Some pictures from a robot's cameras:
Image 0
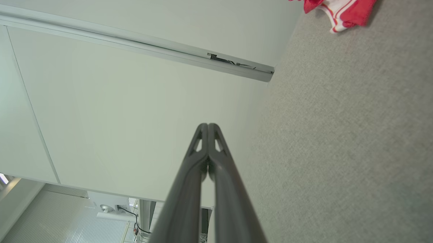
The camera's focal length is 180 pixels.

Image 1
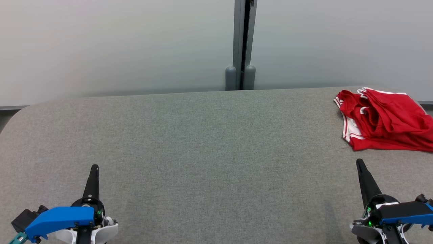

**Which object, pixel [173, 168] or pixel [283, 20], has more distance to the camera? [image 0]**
Pixel [173, 168]

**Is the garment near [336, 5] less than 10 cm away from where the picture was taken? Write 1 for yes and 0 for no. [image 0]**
0

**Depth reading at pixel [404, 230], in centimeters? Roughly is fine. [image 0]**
12 cm

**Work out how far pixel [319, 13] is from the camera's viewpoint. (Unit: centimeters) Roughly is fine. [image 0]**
27 cm

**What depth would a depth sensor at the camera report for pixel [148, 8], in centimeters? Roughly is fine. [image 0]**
56 cm

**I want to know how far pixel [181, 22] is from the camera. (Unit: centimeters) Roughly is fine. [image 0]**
59 cm

